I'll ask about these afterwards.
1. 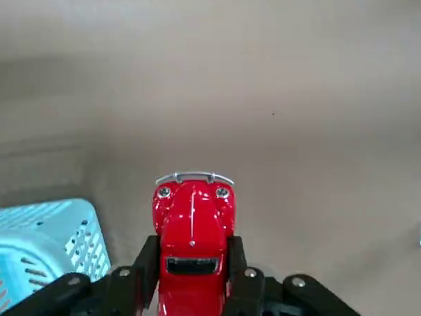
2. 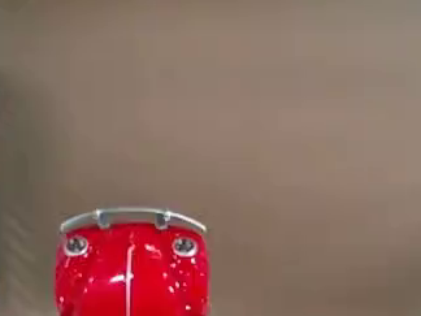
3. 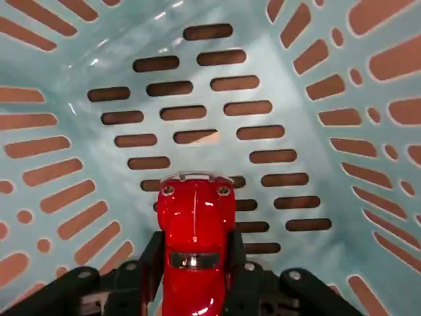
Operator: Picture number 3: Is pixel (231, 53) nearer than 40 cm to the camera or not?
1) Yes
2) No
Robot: 1
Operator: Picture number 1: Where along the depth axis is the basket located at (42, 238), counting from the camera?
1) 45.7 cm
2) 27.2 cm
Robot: 2
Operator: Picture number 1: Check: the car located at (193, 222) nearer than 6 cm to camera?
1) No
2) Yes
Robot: 1
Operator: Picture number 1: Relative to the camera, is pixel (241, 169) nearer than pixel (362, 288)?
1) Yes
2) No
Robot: 1
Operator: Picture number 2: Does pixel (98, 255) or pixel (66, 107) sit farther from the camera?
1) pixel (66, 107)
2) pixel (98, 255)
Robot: 1
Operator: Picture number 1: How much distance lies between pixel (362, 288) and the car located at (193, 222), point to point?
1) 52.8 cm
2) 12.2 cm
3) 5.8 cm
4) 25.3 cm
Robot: 1
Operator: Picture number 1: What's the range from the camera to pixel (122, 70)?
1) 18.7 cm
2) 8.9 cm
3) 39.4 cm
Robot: 3
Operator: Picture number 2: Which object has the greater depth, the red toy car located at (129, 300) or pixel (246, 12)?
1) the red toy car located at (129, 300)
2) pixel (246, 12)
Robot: 2
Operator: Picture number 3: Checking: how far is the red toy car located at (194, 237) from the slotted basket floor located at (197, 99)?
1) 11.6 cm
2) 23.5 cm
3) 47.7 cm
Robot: 1
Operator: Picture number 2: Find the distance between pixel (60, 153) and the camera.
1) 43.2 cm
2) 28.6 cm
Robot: 1
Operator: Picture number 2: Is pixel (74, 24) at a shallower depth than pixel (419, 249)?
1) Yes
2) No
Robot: 1
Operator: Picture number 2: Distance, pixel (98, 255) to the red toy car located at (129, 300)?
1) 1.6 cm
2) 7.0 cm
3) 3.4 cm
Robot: 1
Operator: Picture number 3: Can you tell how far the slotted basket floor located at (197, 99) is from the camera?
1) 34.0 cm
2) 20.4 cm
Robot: 2
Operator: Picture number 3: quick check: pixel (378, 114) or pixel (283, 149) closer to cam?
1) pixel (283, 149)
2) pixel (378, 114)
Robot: 2
